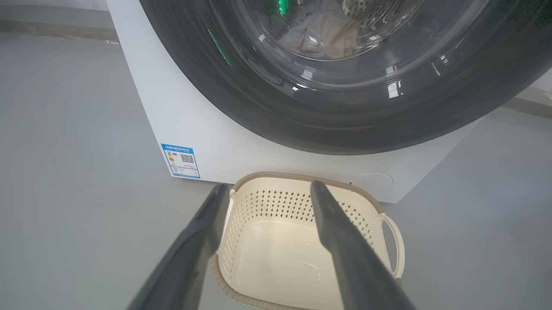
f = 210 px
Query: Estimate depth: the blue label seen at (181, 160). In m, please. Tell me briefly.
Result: It's about 0.446 m away.
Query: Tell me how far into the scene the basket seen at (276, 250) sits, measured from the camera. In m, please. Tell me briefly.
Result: The camera is 0.428 m from the basket seen at (276, 250).
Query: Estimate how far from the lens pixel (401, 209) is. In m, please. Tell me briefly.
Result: 0.521 m, roughly.
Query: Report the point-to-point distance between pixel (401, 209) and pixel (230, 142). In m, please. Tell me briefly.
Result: approx 0.448 m
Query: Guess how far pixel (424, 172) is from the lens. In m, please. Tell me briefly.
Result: About 0.433 m.
